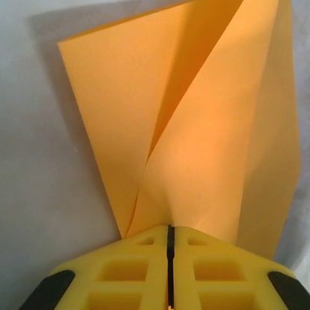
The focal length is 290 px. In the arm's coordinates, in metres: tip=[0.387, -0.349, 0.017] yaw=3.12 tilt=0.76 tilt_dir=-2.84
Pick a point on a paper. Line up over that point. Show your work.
Paper: pixel (233, 139)
Where the gripper would land: (166, 237)
Gap right in the image: about 0.028 m
Gap up in the image: about 0.029 m
Image right, in the arm's axes = (cos(yaw), sin(yaw)) = (cos(3.12), sin(3.12)) = (-1.000, 0.022)
Image up, in the arm's axes = (-sin(yaw), cos(yaw)) = (-0.022, -1.000)
Move = gap right * image right + gap up * image up = 0.028 * (-1.000, 0.022) + 0.029 * (-0.022, -1.000) = (-0.029, -0.028) m
Goal = tip + move = (0.387, -0.349) + (-0.029, -0.028) = (0.358, -0.377) m
Distance to move = sqrt((-0.029)^2 + (-0.028)^2) = 0.040 m
Already lined up (within 0.02 m)? 0.040 >= 0.02, so no
